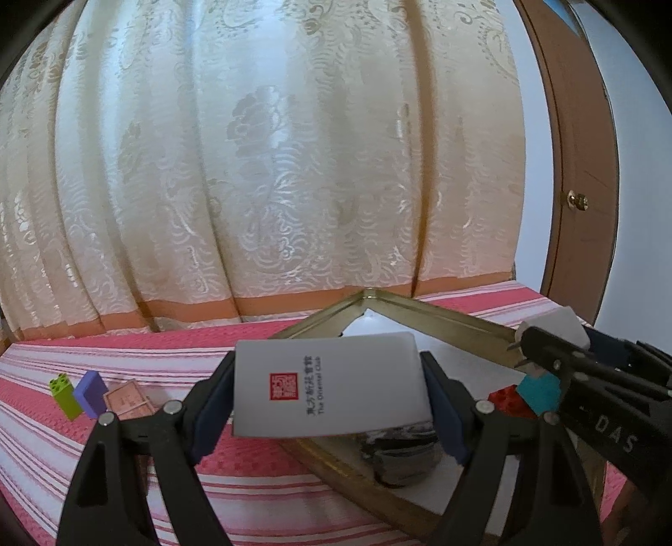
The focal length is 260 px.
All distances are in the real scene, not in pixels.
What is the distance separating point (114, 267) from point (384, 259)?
15.51 inches

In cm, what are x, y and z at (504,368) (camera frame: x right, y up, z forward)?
(18.6, -8.7, 21.7)

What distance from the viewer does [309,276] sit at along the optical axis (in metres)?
0.34

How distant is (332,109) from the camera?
28.4cm

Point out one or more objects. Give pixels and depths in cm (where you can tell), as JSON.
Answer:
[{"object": "green brick", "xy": [63, 389]}, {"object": "white card", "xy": [332, 388], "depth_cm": 9.1}, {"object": "pink striped cloth", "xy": [157, 493]}, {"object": "curtain", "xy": [273, 168], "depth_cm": 27.3}, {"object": "gold tin tray", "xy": [441, 319], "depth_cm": 26.3}, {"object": "pink tile", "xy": [127, 399], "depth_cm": 15.9}]

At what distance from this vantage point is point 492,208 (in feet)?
1.16

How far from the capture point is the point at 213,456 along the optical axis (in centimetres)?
15.5

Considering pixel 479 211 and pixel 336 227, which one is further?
pixel 479 211

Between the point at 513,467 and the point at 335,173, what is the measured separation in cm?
37.4

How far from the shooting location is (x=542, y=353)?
4.05 inches

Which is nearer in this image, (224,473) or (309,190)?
(224,473)

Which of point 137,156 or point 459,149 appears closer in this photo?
point 137,156

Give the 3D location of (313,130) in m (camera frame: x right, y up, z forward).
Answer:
(-0.018, 0.183, 0.259)

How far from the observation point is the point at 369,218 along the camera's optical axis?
34.2 cm

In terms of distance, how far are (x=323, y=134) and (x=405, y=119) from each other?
112 mm

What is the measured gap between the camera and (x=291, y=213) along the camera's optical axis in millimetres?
301

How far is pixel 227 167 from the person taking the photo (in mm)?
274

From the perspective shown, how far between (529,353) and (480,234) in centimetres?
32.8
